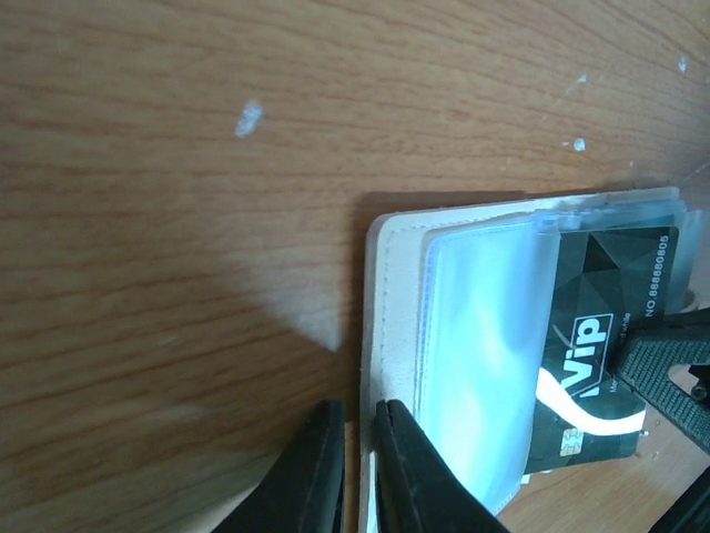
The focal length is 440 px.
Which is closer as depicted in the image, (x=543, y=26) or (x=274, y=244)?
(x=274, y=244)

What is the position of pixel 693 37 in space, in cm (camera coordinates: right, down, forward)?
(12.2, -8.2, 15.4)

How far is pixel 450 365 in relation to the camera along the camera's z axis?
4.39 inches

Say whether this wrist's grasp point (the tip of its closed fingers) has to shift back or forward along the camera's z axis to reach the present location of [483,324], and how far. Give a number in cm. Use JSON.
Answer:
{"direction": "forward", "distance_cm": 2.0}

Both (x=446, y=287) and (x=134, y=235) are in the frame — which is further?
(x=446, y=287)

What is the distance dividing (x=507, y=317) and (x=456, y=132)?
0.053m

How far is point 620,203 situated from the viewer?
0.478ft

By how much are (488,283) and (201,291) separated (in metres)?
0.073

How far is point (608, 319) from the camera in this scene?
0.138m

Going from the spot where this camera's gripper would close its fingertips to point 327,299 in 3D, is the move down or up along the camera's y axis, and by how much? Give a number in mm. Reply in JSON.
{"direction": "up", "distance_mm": 28}

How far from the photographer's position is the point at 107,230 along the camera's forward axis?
6.2 cm

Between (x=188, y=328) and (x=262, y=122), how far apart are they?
0.119ft

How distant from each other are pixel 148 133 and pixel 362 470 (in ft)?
0.286

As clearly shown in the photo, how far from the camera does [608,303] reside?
0.137 meters

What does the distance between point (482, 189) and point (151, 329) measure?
8.1cm

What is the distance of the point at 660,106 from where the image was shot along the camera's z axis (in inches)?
6.02

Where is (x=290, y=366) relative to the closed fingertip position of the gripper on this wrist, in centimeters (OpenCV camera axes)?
(-1.4, -1.5, -0.8)

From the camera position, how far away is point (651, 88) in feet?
0.478

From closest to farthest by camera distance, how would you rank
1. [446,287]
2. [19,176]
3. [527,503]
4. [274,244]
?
[19,176] < [274,244] < [446,287] < [527,503]

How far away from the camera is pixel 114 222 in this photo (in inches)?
2.44

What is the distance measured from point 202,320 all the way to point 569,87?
0.113 m

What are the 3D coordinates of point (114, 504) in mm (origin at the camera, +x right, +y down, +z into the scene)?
(-40, 40, 73)

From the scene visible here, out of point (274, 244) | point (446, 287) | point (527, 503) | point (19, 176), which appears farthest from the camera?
point (527, 503)

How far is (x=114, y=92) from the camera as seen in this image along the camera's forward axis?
5.8 centimetres

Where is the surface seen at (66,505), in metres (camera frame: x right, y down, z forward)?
(-0.045, 0.038, 0.068)

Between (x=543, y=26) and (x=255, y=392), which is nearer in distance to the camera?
(x=255, y=392)

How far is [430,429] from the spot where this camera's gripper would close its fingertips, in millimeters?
28
